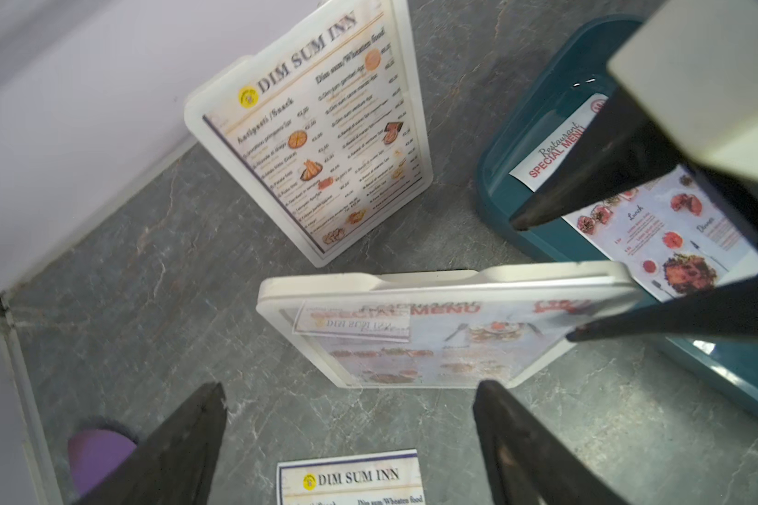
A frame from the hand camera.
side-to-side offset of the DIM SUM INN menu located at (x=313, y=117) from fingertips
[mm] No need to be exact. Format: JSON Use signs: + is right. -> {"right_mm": -23}
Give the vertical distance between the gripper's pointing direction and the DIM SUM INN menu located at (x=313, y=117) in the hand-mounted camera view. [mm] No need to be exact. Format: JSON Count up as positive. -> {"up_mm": 49}
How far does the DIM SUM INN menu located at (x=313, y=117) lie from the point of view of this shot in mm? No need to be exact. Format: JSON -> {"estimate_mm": 239}
